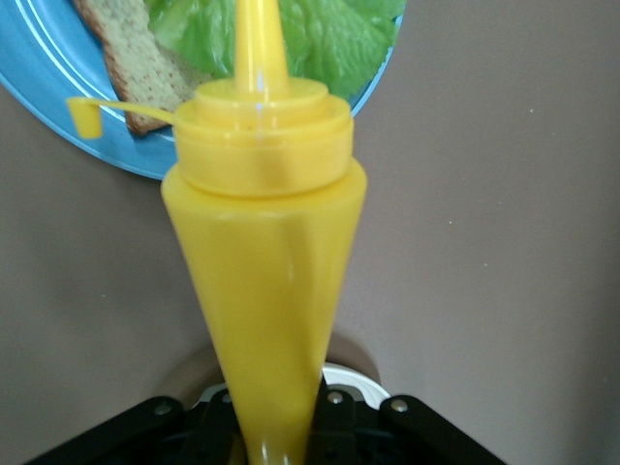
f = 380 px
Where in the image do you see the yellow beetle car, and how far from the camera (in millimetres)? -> I can't find the yellow beetle car in this picture.
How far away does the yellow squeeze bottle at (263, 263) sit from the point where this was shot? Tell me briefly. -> From the lens, the yellow squeeze bottle at (263, 263) is about 78 mm away.
